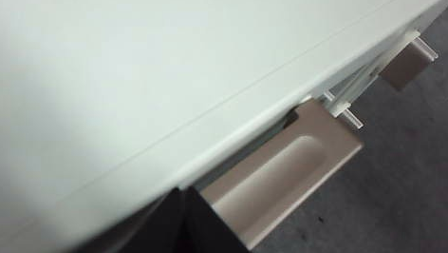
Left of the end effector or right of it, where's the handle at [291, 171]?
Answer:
right
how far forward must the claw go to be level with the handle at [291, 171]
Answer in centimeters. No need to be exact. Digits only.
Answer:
2
